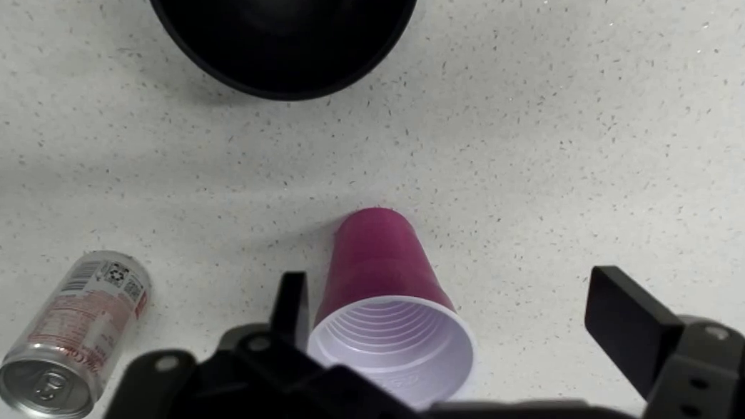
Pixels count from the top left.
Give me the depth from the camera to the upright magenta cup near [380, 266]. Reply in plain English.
Looks like 28.1 cm.
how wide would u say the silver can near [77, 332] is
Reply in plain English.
About 5.3 cm.
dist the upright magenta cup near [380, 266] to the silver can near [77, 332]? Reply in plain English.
roughly 18.1 cm
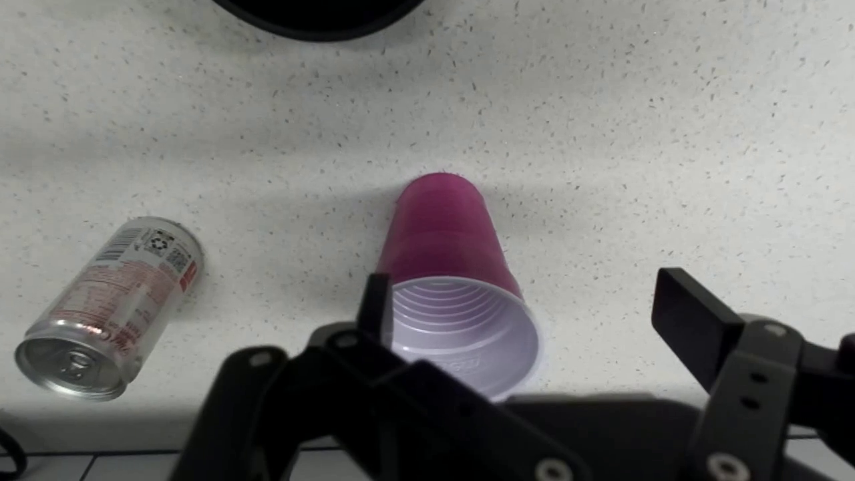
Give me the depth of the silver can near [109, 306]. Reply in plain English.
Looks like 26.1 cm.
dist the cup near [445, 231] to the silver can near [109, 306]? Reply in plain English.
roughly 18.5 cm
